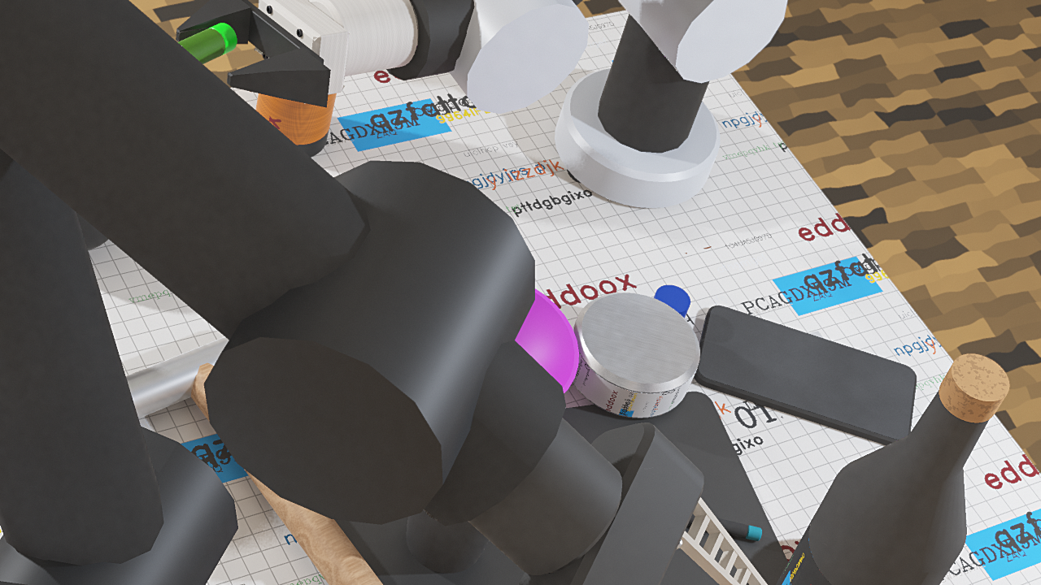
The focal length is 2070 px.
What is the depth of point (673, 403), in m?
1.349
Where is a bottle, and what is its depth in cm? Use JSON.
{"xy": [903, 494], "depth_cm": 105.7}
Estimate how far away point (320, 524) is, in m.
1.208
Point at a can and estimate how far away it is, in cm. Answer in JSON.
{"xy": [634, 355], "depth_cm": 133.7}
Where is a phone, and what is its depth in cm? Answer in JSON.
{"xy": [806, 375], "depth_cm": 139.9}
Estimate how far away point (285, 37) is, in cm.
121.0
